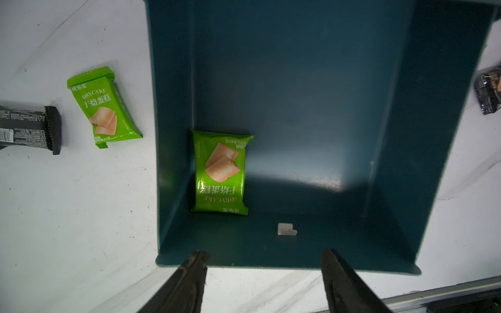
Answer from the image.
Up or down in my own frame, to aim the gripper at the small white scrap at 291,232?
down

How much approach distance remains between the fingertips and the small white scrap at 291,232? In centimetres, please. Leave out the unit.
5.1

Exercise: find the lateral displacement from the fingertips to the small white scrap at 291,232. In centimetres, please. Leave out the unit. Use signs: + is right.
3.1

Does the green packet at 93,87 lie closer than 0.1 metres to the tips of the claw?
no

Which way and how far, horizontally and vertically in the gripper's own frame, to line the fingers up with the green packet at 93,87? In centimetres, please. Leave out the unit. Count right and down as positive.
-18.7, -6.4

